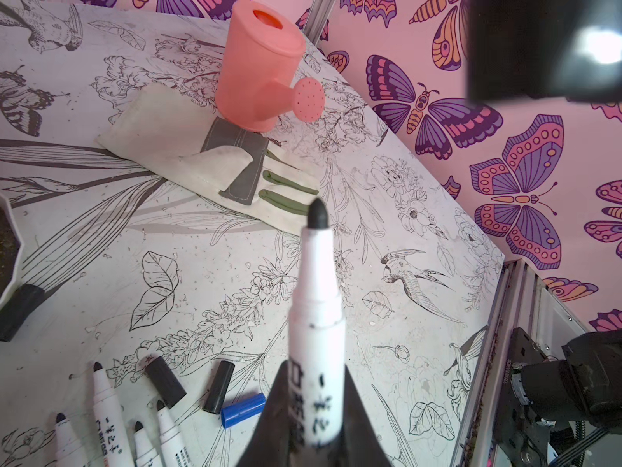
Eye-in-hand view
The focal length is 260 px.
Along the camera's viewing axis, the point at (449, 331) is 14.8 in out.
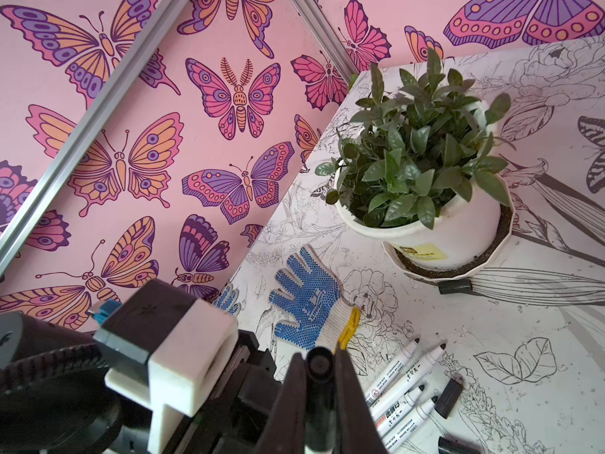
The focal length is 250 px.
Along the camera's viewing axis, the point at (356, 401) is 2.7 in out.
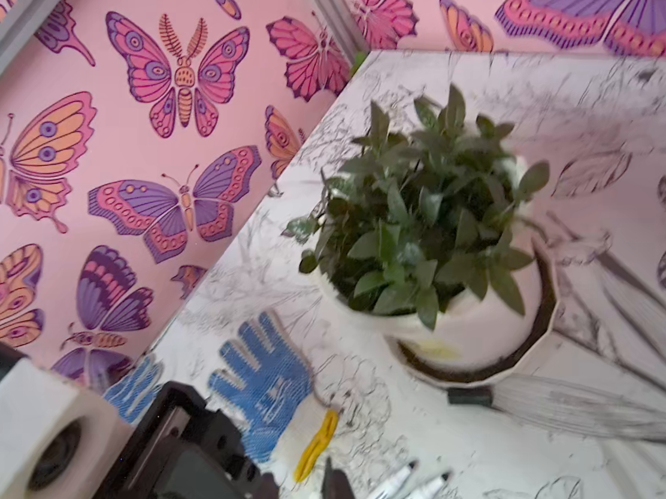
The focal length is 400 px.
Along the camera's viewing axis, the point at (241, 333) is 21.5 in out.
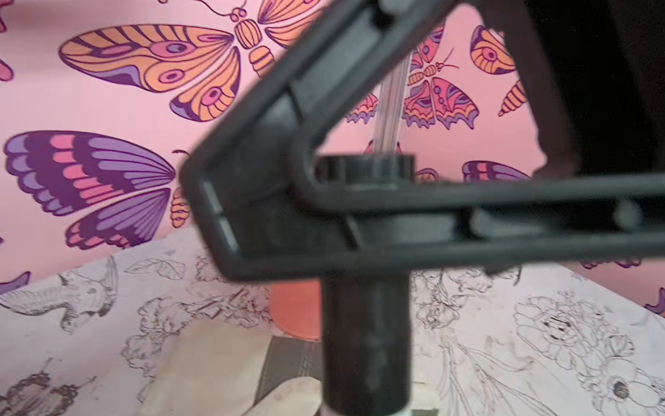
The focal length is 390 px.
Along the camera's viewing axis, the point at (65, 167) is 17.4 in out.
